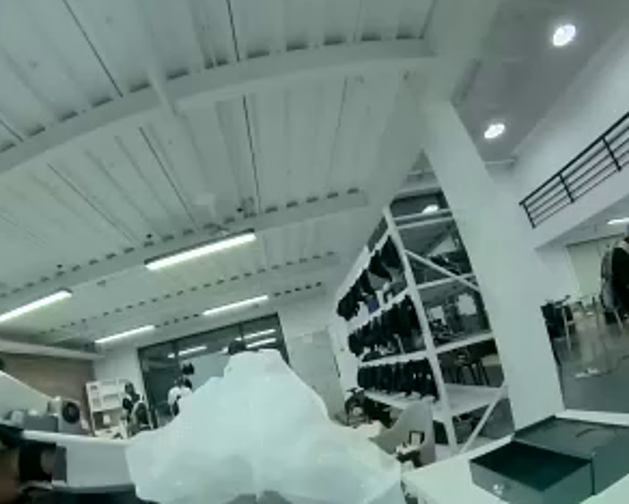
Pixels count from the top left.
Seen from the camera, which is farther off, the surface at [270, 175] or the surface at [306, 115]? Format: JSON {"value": "surface at [270, 175]"}
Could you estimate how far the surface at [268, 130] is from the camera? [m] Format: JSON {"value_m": 2.50}
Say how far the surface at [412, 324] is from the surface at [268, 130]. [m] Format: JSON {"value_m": 1.74}
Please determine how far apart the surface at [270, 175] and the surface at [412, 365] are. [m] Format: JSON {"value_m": 2.04}
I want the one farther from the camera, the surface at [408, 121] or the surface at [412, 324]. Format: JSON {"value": "surface at [408, 121]"}
